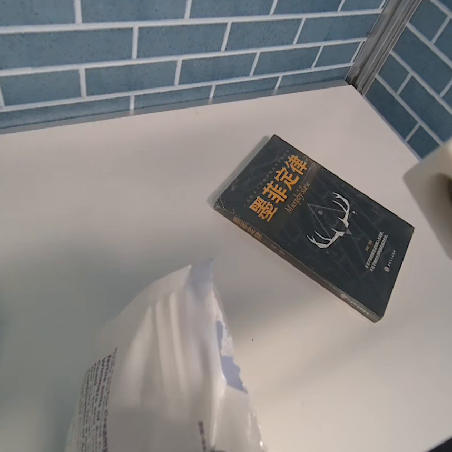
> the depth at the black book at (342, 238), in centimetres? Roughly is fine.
Estimated at 40 centimetres.
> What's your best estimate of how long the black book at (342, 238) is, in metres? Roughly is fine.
Roughly 0.21 metres.
